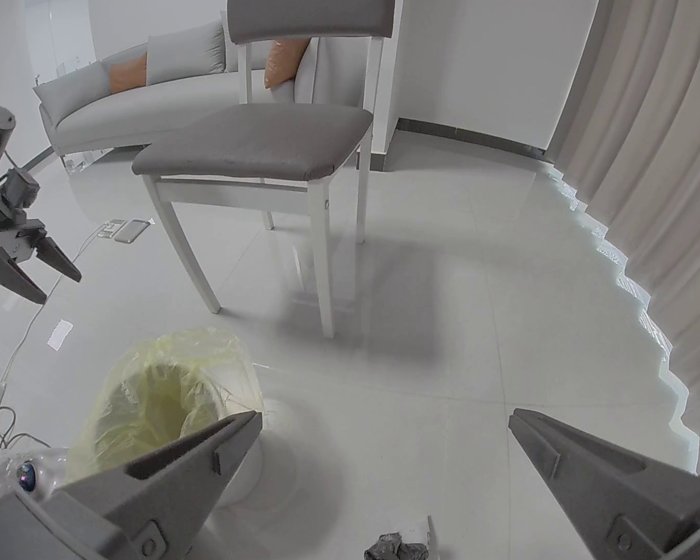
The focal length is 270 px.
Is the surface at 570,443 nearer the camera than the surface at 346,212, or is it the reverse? The surface at 570,443.
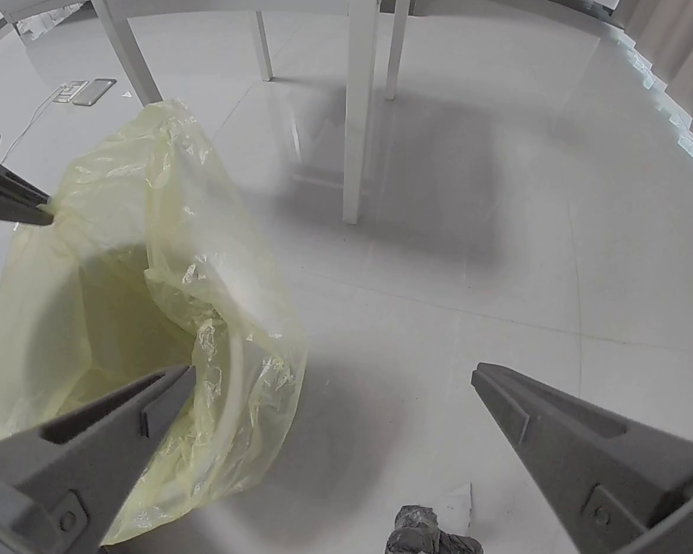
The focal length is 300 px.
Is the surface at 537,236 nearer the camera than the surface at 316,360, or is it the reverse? The surface at 316,360.
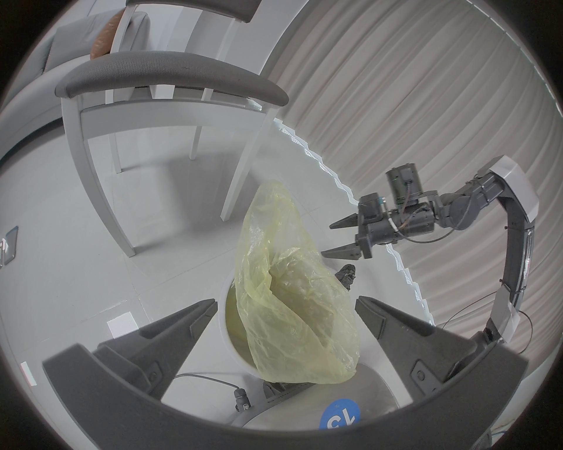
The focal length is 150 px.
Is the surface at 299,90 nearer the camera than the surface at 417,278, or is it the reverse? The surface at 417,278.
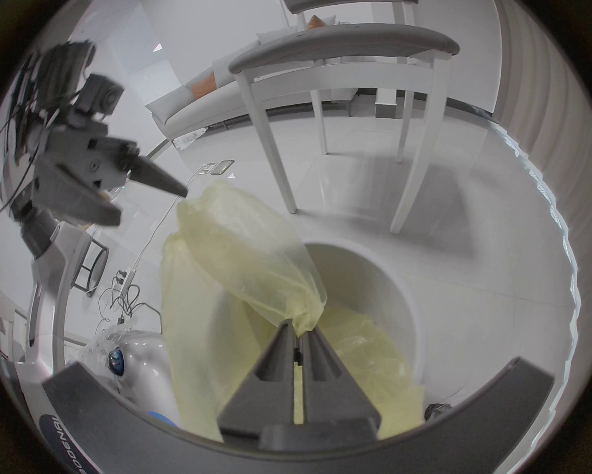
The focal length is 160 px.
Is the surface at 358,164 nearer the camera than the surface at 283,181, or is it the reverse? The surface at 283,181.
